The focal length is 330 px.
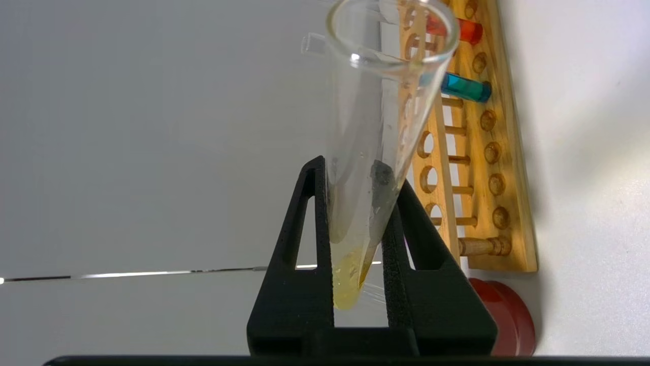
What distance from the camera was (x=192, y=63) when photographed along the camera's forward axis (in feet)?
1.426

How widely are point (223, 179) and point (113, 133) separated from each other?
0.457 feet

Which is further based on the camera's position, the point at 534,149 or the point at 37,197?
the point at 37,197

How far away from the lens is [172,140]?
0.411 m

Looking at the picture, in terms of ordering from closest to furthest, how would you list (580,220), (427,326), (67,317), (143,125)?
(427,326), (580,220), (67,317), (143,125)

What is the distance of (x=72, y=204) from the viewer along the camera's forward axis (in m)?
0.367

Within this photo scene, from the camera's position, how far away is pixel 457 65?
34.0 cm

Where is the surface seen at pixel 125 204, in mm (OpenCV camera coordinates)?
(-231, 28, 383)

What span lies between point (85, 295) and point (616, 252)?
0.482 m

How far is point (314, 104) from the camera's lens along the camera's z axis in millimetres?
474

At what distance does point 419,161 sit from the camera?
0.903 ft

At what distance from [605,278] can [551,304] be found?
1.88 inches

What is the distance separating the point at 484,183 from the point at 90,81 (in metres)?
0.458

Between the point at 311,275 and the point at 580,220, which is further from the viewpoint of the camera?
the point at 580,220

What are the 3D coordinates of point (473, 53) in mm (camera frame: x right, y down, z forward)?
(149, -125, 320)

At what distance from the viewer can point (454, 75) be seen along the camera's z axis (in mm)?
293

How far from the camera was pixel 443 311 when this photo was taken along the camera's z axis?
70 mm
